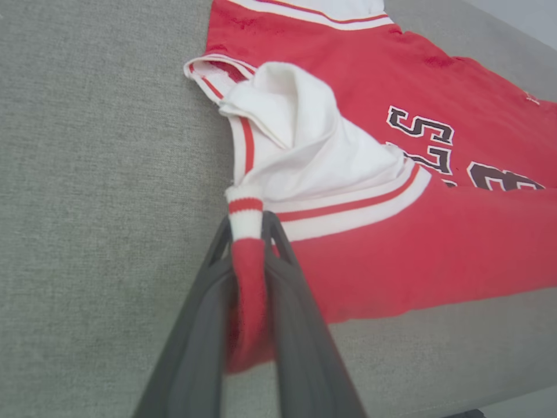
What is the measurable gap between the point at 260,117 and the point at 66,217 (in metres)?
0.112

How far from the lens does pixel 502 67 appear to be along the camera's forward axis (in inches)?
13.24

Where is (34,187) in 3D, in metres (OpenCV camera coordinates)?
(-0.127, -0.011, 0.139)

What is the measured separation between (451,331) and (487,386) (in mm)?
60

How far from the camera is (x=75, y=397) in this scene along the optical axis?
128 millimetres

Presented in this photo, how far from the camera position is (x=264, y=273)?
0.257 feet

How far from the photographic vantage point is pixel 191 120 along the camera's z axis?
0.176 metres

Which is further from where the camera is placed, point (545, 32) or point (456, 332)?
point (545, 32)

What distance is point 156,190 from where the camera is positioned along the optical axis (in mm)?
160

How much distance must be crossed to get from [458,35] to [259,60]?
10.86 inches

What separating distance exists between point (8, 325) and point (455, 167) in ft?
0.993

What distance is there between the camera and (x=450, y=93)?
26.9 centimetres

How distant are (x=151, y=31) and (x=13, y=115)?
0.330 feet

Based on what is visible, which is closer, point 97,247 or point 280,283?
point 280,283

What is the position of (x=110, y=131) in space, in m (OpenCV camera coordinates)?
(-0.097, -0.045, 0.158)

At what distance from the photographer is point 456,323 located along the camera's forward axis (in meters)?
0.226

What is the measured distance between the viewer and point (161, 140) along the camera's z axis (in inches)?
6.57

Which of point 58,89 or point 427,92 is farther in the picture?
point 427,92

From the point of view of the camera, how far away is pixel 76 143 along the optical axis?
150mm

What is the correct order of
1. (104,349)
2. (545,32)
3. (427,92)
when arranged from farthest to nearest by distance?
(545,32)
(427,92)
(104,349)

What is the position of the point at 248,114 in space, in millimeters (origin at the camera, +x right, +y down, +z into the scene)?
(-14, -44, 129)

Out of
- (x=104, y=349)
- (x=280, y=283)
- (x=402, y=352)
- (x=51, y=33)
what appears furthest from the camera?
(x=402, y=352)

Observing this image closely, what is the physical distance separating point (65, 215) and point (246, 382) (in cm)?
13.2
